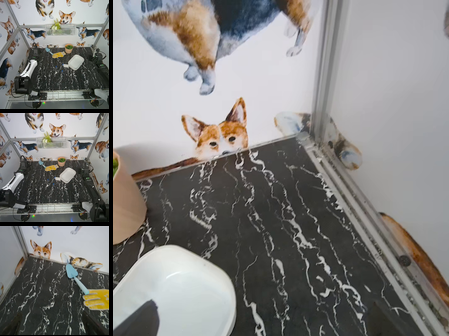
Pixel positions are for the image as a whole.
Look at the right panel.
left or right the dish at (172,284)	Left.
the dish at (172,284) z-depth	13.5in.
